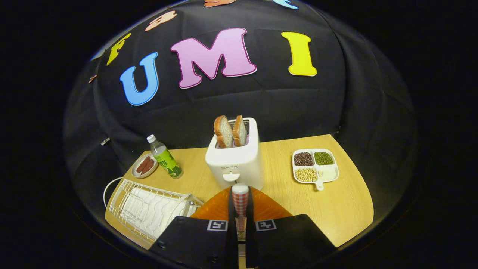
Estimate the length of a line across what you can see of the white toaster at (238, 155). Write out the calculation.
Physical size ≈ 11.7 cm
Edge pixels: (205, 160), (259, 152)
Size in the image = sqrt((259 - 205)^2 + (160 - 152)^2) = 55 px
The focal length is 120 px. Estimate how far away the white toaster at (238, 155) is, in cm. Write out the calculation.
Depth = focal length * physical size / size in the image = 120 * 11.7 / 55 = 25.5 cm
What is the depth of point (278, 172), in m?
0.369
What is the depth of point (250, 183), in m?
0.275
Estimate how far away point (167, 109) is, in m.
0.515
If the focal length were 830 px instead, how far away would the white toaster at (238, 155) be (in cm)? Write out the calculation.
Depth = focal length * physical size / size in the image = 830 * 11.7 / 55 = 176.6 cm
